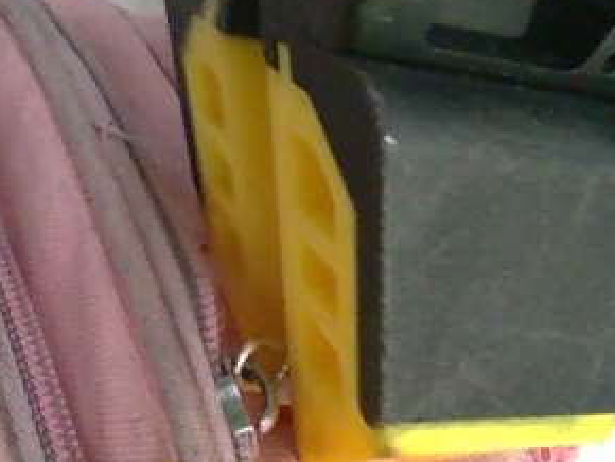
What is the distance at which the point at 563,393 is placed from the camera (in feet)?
0.31

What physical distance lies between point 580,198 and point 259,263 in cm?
4.4

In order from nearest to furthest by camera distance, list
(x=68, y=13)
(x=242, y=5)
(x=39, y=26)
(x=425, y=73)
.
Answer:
(x=425, y=73), (x=242, y=5), (x=39, y=26), (x=68, y=13)

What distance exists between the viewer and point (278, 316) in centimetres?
11.2

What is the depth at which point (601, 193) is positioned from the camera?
0.08m

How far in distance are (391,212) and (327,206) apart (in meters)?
0.01

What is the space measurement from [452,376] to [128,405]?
4.2cm

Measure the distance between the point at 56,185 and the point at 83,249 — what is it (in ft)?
0.04

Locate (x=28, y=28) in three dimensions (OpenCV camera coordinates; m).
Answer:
(-0.047, -0.034, 0.137)

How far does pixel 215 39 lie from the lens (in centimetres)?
10.3

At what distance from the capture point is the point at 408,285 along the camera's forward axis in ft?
0.26

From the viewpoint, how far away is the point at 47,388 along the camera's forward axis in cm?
11.0

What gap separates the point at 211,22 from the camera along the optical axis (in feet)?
0.34

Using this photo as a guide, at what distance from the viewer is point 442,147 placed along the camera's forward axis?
0.07m

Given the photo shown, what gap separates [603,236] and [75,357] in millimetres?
68

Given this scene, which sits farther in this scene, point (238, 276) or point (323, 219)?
point (238, 276)

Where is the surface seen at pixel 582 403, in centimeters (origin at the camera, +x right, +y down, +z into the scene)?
(3.0, 1.9, 9.7)

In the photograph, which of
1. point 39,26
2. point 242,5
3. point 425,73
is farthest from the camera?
point 39,26

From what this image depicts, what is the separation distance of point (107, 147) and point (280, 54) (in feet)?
0.16

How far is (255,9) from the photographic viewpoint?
0.10 metres

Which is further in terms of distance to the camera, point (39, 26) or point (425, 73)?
point (39, 26)

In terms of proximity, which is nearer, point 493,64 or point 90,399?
point 493,64

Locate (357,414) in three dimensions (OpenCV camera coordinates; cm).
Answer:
(0.5, 2.0, 9.2)
